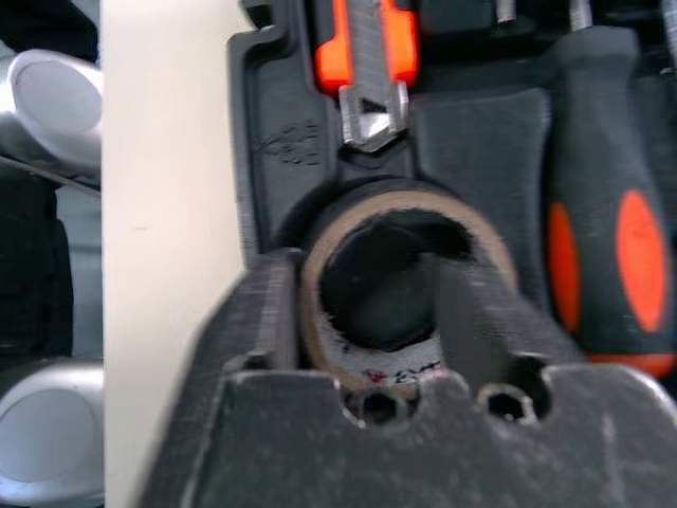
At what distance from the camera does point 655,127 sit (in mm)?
107

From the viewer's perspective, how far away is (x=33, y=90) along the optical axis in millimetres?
297

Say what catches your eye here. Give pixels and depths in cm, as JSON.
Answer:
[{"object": "tape roll", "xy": [403, 280], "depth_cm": 10.9}]

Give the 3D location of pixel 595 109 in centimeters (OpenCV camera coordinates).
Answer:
(6.5, -3.5, 10.3)

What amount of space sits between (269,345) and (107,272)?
0.10 meters

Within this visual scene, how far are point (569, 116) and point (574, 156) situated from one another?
1.1 centimetres

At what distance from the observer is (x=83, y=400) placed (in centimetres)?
26.7

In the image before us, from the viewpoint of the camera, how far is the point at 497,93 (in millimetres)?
109

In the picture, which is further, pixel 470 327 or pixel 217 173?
pixel 217 173

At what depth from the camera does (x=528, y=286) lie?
0.10 meters

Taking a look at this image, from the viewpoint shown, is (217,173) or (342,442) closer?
(342,442)

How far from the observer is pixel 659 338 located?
0.299 ft

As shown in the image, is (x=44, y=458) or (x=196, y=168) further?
(x=44, y=458)

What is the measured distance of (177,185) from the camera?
0.14 m

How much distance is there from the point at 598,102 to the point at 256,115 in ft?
0.29

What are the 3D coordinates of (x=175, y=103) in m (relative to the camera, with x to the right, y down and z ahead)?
(-0.053, -0.050, 0.140)

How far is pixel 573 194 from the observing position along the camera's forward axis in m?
0.10

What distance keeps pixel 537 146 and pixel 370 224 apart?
0.154 feet
